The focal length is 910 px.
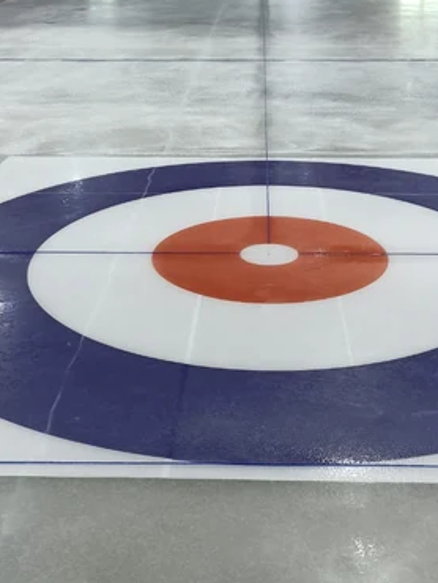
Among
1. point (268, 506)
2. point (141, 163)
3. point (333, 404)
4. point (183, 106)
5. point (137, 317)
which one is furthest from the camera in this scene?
point (183, 106)

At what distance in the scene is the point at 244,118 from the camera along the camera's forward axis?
25.9 ft

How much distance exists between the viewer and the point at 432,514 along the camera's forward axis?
2.65 m

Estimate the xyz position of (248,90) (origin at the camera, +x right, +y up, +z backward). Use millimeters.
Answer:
(298, 2058, -9162)

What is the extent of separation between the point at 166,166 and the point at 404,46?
7022 millimetres

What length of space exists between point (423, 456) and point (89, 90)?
7191mm

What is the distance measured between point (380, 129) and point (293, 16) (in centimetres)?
910

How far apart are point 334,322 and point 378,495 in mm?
1269

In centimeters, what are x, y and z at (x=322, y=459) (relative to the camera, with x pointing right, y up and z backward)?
(33, -53, -293)

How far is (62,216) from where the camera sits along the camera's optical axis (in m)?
5.36

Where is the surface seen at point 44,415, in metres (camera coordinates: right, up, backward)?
(-0.60, -0.43, -3.22)

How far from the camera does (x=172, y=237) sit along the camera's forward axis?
4.95 m

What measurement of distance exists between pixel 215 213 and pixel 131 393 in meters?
2.15

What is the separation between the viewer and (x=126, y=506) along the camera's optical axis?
2.71 metres

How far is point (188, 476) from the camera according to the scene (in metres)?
2.85

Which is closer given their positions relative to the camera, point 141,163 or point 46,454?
point 46,454

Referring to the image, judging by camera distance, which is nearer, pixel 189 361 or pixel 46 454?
pixel 46 454

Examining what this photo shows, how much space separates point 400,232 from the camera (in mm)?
5003

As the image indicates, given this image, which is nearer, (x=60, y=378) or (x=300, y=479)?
(x=300, y=479)

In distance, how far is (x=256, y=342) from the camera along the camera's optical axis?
3744 millimetres

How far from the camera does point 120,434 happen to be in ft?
10.1

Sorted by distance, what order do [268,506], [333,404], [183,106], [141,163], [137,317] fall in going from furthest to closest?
[183,106] → [141,163] → [137,317] → [333,404] → [268,506]

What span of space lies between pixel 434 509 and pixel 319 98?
661cm
